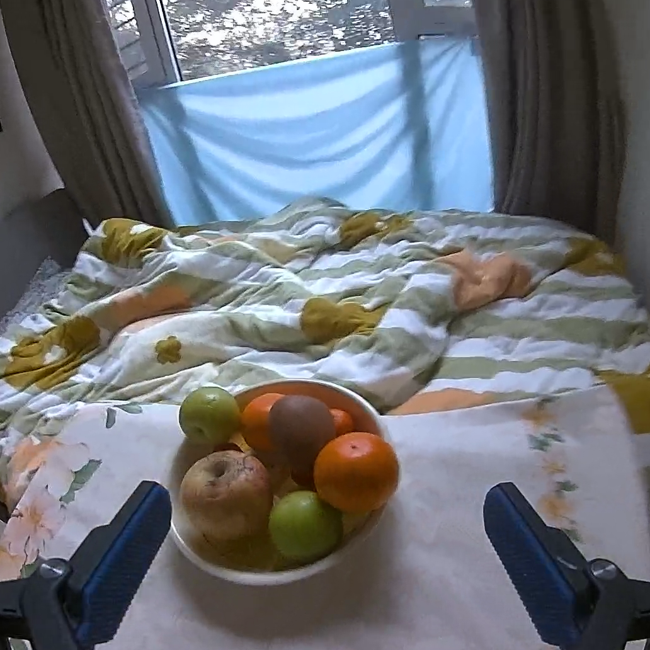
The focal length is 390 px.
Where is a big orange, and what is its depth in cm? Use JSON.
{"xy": [356, 472], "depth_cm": 24.8}
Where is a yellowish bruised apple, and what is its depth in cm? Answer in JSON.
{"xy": [226, 494], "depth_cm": 25.7}
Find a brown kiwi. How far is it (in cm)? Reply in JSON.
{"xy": [301, 429], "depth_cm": 28.8}
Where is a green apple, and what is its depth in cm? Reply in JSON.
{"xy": [303, 526], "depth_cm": 25.1}
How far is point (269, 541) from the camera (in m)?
0.29
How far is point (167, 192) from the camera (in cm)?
143.3
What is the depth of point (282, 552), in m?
0.25
